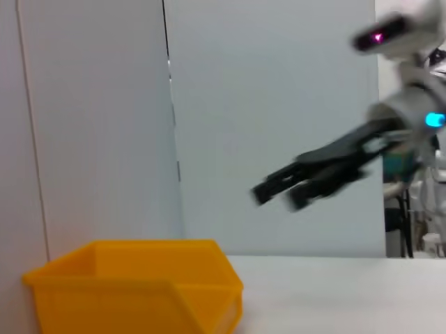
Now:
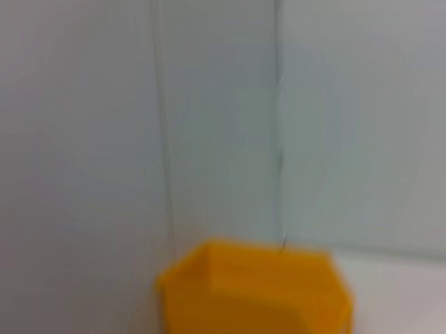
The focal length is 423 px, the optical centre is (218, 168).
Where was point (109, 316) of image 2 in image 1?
out of view
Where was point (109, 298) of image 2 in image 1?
out of view
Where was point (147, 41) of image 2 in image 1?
out of view
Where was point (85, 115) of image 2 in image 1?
out of view
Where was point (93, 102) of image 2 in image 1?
out of view
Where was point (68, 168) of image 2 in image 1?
out of view
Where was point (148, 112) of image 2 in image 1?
out of view
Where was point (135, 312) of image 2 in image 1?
out of view
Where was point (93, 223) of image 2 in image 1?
out of view
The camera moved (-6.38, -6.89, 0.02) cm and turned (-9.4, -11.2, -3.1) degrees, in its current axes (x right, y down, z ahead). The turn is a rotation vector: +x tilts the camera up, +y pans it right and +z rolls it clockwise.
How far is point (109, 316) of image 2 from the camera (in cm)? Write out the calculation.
Same point in image 1: out of view, so can't triangulate
Depth ≈ 44.8 cm
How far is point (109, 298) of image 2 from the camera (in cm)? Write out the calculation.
Same point in image 1: out of view, so can't triangulate
Depth ≈ 44.5 cm
